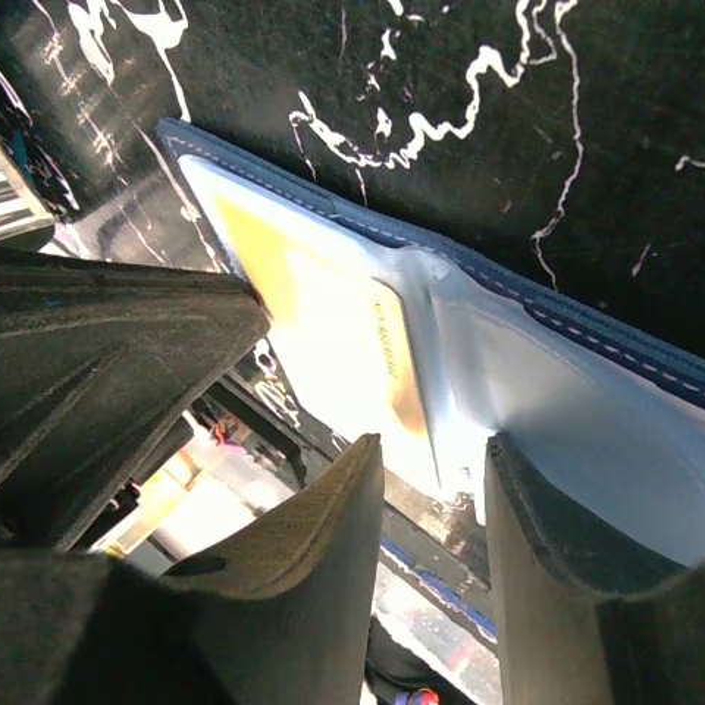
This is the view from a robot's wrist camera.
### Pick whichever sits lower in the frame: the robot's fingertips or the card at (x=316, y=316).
the robot's fingertips

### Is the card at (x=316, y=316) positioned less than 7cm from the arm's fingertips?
yes

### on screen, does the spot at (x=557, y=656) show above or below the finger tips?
below

